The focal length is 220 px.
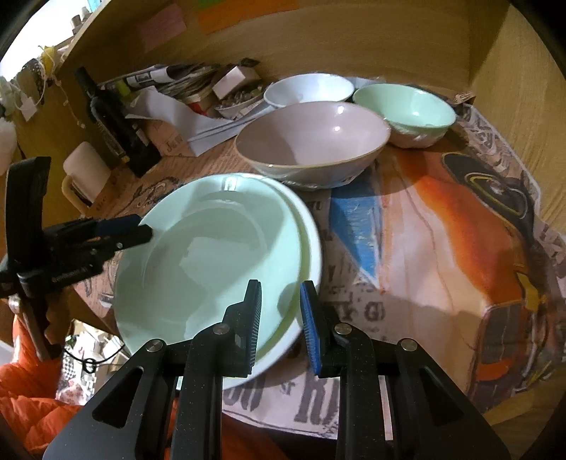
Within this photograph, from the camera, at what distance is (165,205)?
0.684 feet

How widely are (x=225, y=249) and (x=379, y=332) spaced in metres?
0.123

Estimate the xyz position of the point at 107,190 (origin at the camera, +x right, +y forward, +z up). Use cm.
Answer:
(-36.1, 35.4, 9.3)

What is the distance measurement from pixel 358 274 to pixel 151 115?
0.442 m

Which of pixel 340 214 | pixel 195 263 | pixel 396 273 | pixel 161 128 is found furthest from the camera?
pixel 161 128

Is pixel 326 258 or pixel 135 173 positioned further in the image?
pixel 135 173

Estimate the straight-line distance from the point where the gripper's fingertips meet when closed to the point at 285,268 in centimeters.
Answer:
1.7

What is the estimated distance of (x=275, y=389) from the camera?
4.90 inches

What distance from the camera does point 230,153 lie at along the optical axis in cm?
31.1

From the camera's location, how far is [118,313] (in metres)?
0.139

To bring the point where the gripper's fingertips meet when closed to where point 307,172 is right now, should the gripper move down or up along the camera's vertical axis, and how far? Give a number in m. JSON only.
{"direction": "up", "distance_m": 0.083}

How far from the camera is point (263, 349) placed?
11.5 cm

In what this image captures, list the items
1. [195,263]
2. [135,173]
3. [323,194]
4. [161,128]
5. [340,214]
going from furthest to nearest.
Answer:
[135,173] → [161,128] → [323,194] → [340,214] → [195,263]

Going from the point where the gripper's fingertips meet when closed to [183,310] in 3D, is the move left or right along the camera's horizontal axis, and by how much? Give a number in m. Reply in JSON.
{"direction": "left", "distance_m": 0.072}

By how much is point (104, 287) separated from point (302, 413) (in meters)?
0.276

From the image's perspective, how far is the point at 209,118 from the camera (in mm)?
367

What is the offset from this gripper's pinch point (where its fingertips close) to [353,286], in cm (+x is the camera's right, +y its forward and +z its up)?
(5.3, 1.6, 0.0)

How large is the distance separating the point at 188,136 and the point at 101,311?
0.332 meters

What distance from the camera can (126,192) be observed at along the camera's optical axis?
0.378 metres

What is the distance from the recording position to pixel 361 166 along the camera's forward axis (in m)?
0.161

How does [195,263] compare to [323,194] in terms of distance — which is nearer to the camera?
[195,263]

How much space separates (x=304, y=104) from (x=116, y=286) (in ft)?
0.964

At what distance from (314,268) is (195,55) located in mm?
511

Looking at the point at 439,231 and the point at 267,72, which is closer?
the point at 439,231

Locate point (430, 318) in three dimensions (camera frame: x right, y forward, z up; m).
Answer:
(0.106, 0.116, -0.058)

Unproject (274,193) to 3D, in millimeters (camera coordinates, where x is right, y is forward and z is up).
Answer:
(-2, 151, 29)

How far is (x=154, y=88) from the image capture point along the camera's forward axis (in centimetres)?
29.7
